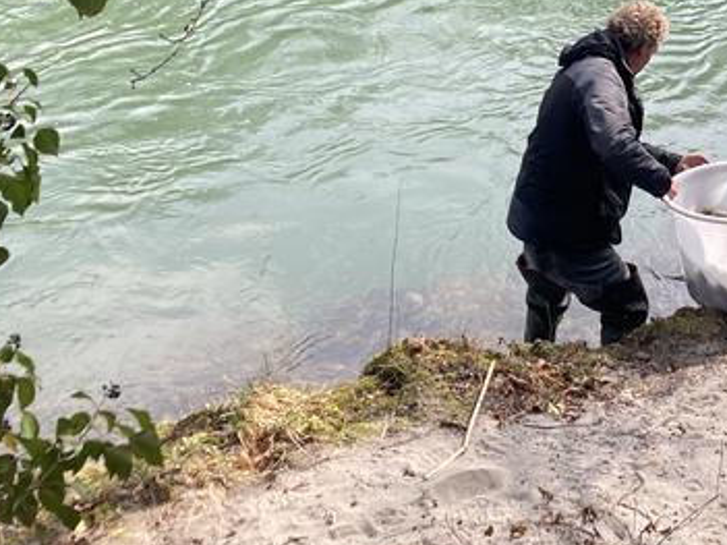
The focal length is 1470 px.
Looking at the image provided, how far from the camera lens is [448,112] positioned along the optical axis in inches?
442

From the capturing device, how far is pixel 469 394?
5847mm

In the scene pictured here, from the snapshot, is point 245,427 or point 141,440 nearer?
point 141,440

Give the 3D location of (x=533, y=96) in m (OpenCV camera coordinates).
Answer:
(1.30, -1.36, 11.28)

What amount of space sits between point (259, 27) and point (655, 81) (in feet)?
11.0

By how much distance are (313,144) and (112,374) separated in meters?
3.00

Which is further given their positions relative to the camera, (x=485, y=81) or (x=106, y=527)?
(x=485, y=81)

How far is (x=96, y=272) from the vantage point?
32.0 ft

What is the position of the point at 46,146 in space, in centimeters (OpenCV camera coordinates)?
(-75, -30, 369)

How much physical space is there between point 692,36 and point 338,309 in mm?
4631

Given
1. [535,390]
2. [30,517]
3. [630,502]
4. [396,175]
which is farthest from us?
[396,175]

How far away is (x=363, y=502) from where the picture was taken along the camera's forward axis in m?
5.07

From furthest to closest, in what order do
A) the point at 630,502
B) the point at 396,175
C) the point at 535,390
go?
the point at 396,175 > the point at 535,390 > the point at 630,502

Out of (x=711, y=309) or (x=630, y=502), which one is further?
(x=711, y=309)

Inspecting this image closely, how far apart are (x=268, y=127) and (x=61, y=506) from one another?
8328 mm

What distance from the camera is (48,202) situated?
10557mm

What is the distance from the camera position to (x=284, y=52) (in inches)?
478

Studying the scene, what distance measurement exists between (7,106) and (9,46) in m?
8.83

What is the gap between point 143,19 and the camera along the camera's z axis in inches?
503

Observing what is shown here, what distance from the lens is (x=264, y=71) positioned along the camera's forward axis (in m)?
11.9

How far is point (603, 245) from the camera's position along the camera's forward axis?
6744 mm

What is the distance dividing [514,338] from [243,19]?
513cm

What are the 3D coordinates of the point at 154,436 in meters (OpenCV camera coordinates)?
(-0.43, 0.34, 3.18)
